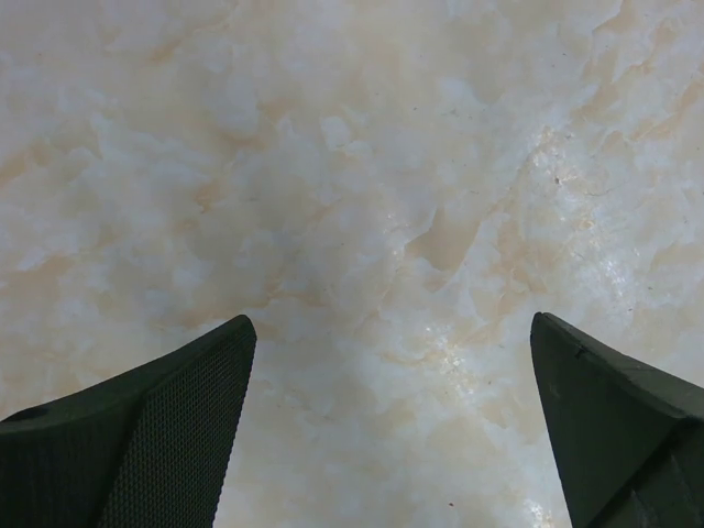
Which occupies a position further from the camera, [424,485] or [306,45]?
[424,485]

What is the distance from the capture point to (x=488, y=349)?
0.254 metres

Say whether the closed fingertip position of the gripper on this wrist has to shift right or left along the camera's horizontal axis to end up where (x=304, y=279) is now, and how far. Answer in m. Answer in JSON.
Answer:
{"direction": "left", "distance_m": 0.037}

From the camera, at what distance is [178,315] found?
254 millimetres

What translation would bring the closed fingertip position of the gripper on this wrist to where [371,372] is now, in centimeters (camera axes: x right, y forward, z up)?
(-0.2, 10.8, -3.9)

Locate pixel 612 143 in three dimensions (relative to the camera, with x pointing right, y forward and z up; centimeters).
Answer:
(13.9, 24.2, 6.4)

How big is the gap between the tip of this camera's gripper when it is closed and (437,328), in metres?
0.111

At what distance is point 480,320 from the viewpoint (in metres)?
0.252

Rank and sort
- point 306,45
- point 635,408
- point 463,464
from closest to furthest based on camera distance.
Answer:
point 635,408 → point 306,45 → point 463,464

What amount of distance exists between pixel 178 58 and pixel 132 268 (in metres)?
0.108

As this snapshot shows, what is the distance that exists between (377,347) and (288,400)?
0.184 feet

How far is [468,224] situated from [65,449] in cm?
21.1

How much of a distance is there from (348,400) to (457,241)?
0.104 metres

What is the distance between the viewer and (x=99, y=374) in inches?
10.18

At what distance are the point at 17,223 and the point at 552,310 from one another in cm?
28.1

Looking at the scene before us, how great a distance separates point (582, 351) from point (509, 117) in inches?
6.68

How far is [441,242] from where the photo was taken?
248 mm

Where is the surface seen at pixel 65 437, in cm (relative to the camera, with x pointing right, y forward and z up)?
(-3.9, 6.7, -2.3)

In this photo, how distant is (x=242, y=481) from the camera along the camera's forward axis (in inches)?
10.41

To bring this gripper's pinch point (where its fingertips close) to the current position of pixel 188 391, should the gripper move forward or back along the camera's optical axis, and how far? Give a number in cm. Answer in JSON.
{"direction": "back", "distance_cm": 4.4}

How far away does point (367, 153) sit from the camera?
0.802ft

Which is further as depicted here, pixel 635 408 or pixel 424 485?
pixel 424 485

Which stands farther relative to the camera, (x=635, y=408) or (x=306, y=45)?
(x=306, y=45)

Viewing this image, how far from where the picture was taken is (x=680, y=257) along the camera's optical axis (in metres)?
0.247

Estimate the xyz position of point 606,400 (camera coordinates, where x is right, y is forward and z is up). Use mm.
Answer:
(52, 92, -28)

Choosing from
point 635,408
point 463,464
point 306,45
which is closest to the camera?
point 635,408

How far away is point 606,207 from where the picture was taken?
0.245m
